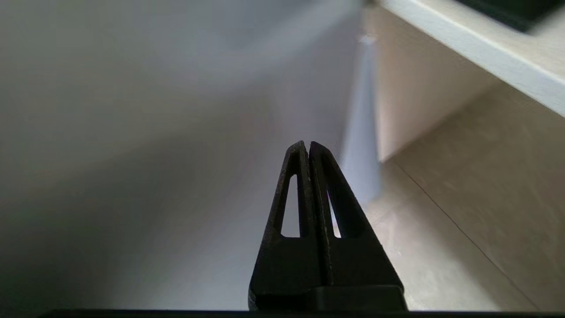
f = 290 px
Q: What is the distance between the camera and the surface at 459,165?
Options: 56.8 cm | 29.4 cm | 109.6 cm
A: 109.6 cm
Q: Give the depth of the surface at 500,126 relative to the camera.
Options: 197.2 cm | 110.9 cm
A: 110.9 cm
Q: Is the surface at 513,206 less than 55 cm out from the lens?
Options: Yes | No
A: No
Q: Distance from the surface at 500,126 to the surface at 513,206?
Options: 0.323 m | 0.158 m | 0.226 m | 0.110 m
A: 0.323 m
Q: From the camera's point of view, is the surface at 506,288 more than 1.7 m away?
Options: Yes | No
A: No
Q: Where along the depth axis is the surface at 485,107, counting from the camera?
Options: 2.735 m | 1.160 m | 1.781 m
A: 1.160 m
